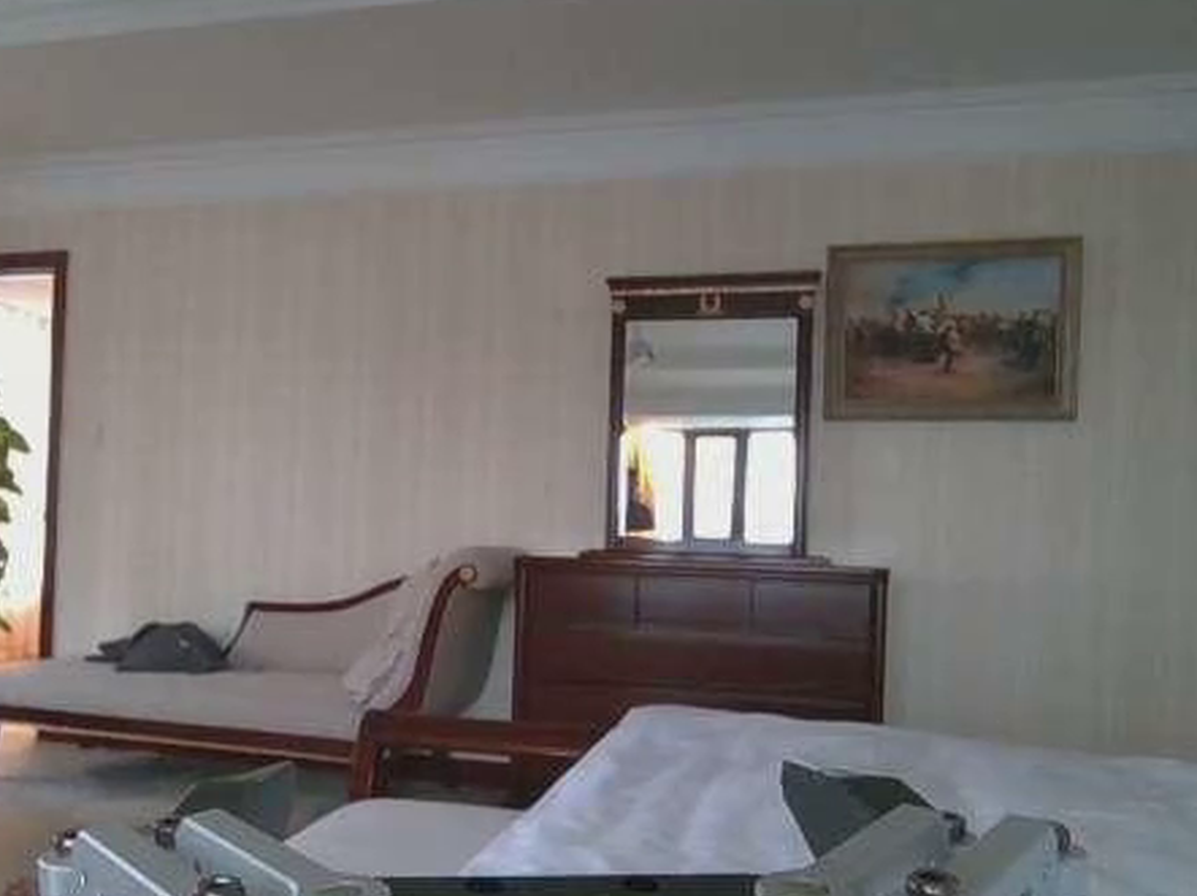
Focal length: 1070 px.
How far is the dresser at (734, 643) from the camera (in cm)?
332.6
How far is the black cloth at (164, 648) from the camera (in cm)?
430.6
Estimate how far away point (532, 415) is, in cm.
398.3
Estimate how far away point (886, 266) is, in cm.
365.8
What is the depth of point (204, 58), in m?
3.497
